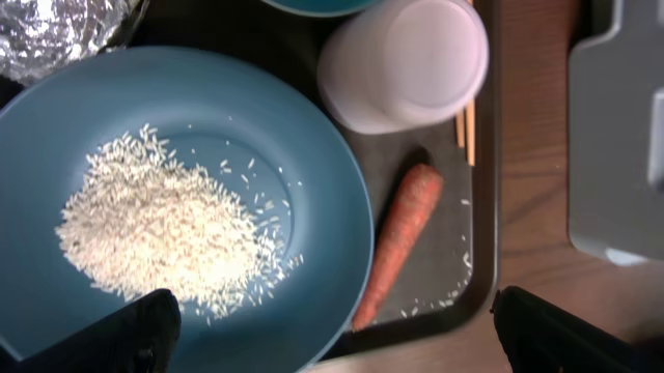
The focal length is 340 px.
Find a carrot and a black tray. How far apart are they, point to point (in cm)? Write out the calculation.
Carrot: pixel (420, 188), depth ≈ 21.9 cm
Black tray: pixel (241, 29), depth ≈ 20.0 cm
Gap across the image ≈ 14.6 cm
Depth gap = 21.9 − 20.0 = 1.9 cm
Distance = √(gap across the image² + depth gap²) = √(14.6² + 1.9²) = 14.7 cm
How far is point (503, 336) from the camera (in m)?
0.09
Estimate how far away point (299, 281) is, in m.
0.24
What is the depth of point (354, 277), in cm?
20.5
